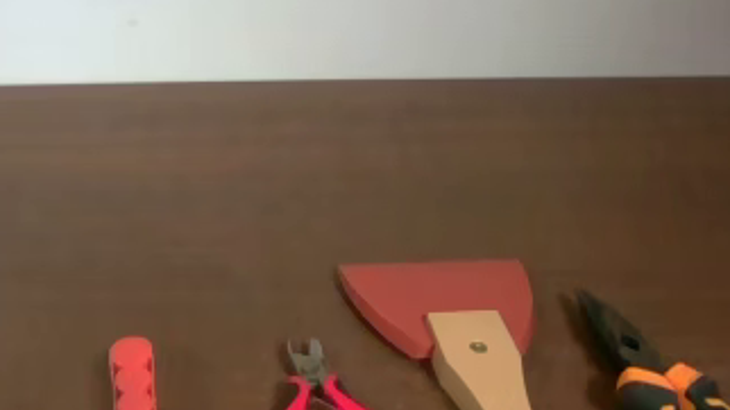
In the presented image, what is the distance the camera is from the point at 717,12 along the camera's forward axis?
0.646m

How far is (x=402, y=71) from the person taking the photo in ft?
2.072

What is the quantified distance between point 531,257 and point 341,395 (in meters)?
0.163

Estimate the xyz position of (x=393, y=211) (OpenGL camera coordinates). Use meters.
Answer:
(0.015, -0.004, -0.461)

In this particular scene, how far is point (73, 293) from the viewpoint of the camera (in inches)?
14.45

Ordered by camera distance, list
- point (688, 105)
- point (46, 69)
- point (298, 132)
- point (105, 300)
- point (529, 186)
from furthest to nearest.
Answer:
1. point (688, 105)
2. point (46, 69)
3. point (298, 132)
4. point (529, 186)
5. point (105, 300)

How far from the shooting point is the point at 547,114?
1.950 feet

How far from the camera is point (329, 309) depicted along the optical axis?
37.7 cm

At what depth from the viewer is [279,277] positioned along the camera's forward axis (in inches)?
15.57

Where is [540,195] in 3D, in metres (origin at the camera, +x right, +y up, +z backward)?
(0.106, 0.005, -0.491)

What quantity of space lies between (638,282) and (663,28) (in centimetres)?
30.3

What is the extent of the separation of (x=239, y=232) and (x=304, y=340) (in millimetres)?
98

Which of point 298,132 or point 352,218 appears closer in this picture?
point 352,218

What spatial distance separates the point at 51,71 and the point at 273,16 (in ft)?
0.628

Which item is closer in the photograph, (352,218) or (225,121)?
(352,218)

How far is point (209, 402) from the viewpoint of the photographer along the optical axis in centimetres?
31.5

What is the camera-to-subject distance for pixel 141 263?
39.3 centimetres

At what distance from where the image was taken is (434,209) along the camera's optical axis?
46.4 cm

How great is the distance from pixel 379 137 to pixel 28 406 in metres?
0.319

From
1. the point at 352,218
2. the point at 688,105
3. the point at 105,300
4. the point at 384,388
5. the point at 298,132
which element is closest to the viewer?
the point at 384,388

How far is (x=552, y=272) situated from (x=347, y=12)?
28.3 centimetres

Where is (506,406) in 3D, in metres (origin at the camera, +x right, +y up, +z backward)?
(0.055, -0.081, -0.312)

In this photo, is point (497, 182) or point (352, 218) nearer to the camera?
point (352, 218)
